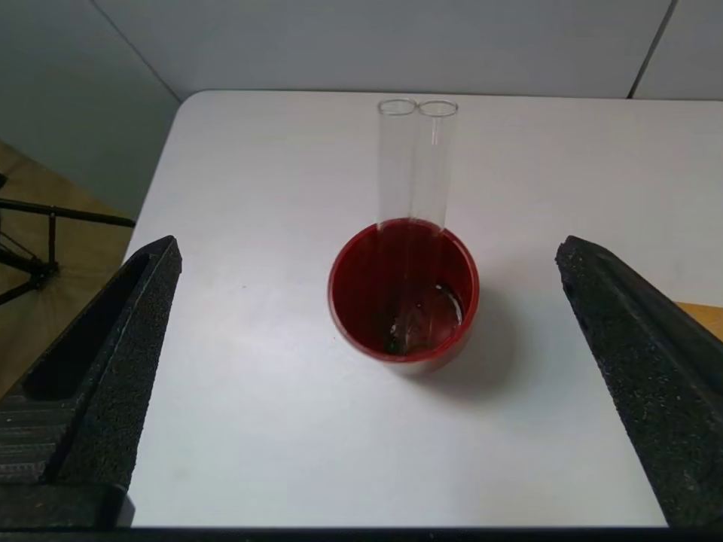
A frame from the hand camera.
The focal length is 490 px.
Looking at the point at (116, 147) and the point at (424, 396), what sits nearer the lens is the point at (424, 396).
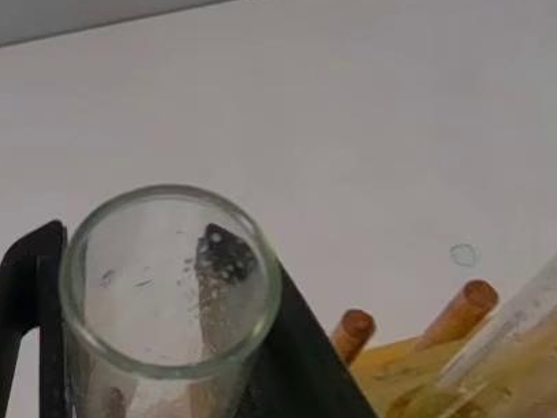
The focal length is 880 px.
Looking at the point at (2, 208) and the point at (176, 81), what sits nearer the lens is the point at (2, 208).
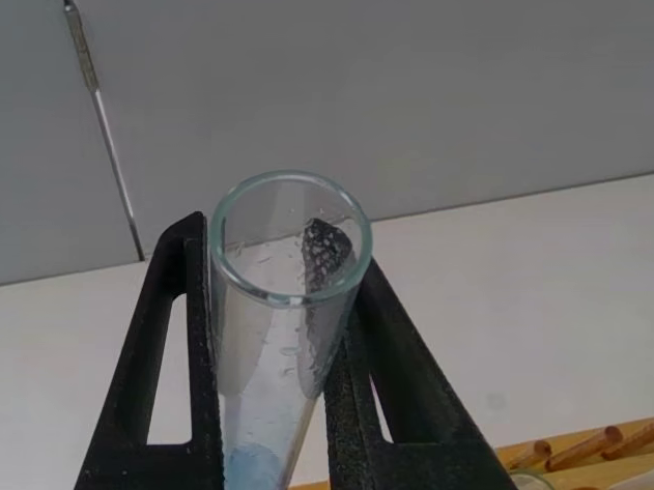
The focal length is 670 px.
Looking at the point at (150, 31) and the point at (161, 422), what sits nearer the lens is the point at (150, 31).
